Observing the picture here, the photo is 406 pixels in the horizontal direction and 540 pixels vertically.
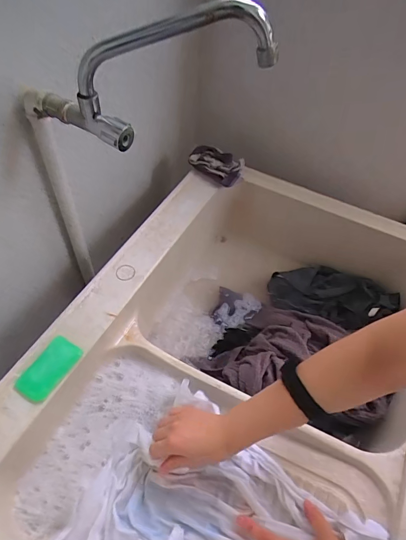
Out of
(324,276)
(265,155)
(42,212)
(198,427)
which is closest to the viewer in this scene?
(198,427)

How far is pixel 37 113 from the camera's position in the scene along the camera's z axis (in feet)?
1.560

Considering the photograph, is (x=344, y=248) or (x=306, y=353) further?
(x=344, y=248)

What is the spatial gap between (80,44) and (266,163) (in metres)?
0.634

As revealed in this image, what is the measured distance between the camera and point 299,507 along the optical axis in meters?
0.484

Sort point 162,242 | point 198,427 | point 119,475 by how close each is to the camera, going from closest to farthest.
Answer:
1. point 198,427
2. point 119,475
3. point 162,242

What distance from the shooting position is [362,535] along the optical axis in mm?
432

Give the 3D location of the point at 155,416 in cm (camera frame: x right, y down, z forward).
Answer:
(-8.2, 24.9, 58.8)

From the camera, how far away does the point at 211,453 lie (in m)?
0.451

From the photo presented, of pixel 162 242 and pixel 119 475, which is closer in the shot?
pixel 119 475

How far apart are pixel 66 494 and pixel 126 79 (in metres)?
0.669

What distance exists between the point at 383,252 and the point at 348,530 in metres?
0.577

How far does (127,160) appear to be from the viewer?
763mm

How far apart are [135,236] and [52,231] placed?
154 millimetres

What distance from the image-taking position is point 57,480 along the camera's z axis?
513mm

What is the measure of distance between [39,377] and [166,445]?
21.4 centimetres

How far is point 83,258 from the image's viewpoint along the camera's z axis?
2.410ft

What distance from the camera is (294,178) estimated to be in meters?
1.089

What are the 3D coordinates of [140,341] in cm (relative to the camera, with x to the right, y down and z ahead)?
(-11.3, 13.1, 63.0)

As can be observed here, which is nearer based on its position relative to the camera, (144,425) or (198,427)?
(198,427)

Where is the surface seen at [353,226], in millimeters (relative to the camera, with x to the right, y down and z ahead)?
(332, -95, 801)

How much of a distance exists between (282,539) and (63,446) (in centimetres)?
34.3

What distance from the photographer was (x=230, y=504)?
1.630 feet
